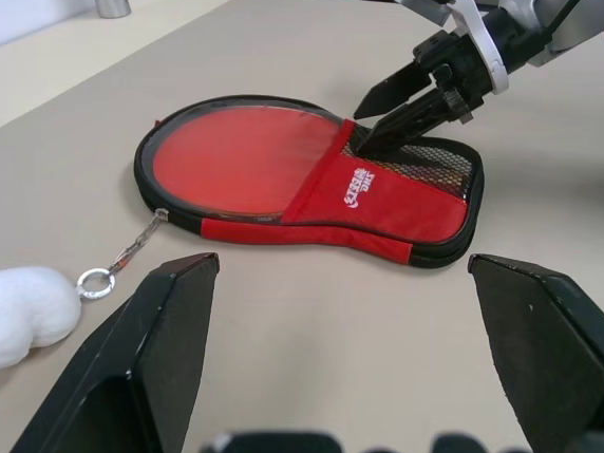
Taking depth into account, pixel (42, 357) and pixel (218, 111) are 259 mm apart.
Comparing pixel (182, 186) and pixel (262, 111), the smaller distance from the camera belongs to pixel (182, 186).
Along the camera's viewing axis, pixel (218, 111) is 400 mm out.
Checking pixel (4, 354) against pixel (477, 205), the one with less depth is pixel (4, 354).
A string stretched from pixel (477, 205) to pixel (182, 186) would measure 218 mm.
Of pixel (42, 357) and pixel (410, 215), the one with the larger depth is pixel (410, 215).
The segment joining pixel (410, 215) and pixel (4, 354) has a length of 239 mm.
